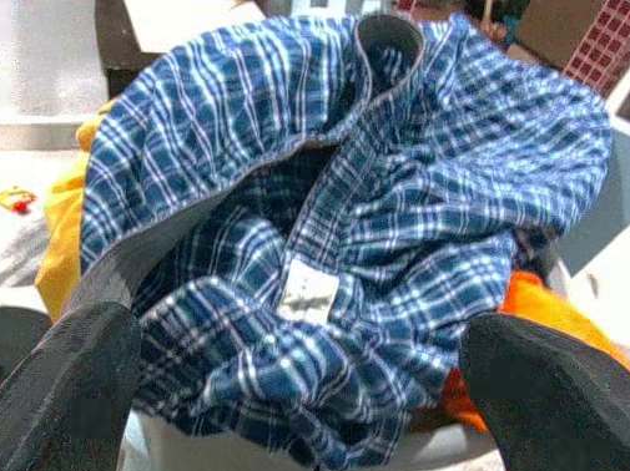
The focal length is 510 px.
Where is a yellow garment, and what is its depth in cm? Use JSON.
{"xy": [61, 271], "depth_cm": 27.3}
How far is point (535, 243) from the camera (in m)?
0.325
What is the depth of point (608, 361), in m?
0.075
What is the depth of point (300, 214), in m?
0.275
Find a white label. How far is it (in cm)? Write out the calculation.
Position in the image: (311, 289)
Opposite edges: (285, 287), (334, 301)
Apparent size = √((334 - 285)² + (301 - 287)²) = 51 px
Actual size ≈ 2.5 cm
Distance from the camera = focal length × actual size / apparent size = 510 × 2.5 / 51 = 25.0 cm
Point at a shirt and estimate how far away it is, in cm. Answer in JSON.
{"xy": [383, 162], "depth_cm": 30.3}
